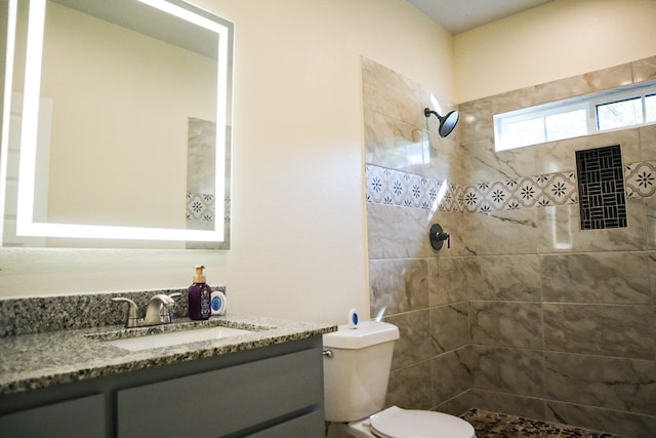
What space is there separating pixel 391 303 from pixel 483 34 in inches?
81.9

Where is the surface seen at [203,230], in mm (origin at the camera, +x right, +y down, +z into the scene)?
(-452, 41, 1563)

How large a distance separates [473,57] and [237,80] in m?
2.10

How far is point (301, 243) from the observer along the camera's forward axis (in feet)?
6.31

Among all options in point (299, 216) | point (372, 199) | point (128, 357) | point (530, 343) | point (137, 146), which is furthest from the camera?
point (530, 343)

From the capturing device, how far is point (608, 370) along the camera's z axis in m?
2.47

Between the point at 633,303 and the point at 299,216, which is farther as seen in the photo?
the point at 633,303

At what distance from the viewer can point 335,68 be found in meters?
2.20

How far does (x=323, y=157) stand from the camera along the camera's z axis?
207 cm

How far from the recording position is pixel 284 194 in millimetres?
1858

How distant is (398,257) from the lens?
8.02ft

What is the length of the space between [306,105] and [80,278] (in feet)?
3.98

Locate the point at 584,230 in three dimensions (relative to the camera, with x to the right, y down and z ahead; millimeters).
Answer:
(1547, 68, 2596)

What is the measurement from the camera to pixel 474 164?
3068 millimetres

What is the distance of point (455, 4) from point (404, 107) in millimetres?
839

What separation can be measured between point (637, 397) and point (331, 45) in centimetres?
252

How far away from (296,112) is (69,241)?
3.56 feet

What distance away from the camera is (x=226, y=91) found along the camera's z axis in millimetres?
1671

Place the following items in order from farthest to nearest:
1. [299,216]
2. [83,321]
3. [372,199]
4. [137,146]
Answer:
[372,199] → [299,216] → [137,146] → [83,321]

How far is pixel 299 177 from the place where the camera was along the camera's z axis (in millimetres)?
1943

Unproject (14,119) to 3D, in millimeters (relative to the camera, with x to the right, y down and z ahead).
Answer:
(-869, -276, 1195)

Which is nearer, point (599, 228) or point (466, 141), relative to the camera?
point (599, 228)

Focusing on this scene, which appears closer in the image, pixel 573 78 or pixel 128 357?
pixel 128 357
